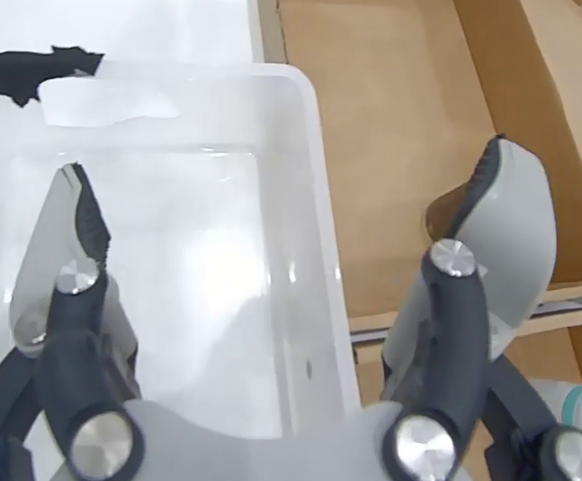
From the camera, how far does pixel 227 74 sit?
224 millimetres

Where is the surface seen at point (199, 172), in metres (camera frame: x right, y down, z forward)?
(-0.070, -0.049, 0.309)

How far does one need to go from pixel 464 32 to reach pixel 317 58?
0.162 m

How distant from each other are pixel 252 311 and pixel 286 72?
0.524ft

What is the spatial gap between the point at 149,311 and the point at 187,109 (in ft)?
0.432

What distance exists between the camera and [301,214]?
0.245m

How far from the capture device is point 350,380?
0.209 meters

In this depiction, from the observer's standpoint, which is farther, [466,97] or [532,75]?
[466,97]

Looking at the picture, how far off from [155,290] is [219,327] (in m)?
0.049

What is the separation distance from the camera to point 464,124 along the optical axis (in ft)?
1.205

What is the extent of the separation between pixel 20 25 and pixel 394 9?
0.323 metres

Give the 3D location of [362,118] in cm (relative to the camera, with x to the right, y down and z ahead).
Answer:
(5.6, -9.9, 34.5)

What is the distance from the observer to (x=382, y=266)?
32.6 cm

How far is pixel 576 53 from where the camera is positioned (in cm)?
37.8

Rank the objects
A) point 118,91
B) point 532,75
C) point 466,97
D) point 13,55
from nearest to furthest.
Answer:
point 13,55, point 118,91, point 532,75, point 466,97

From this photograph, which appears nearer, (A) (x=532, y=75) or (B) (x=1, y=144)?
(B) (x=1, y=144)

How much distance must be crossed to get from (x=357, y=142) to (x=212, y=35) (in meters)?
0.150

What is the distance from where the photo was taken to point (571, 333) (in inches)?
13.74

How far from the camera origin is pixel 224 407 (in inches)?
11.41

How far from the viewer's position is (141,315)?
0.286 m

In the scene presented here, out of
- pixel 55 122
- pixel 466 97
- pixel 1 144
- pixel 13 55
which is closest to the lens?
pixel 13 55

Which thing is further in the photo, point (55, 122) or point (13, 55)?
point (55, 122)

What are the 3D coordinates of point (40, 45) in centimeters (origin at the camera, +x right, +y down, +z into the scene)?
(-19.5, -14.6, 29.9)
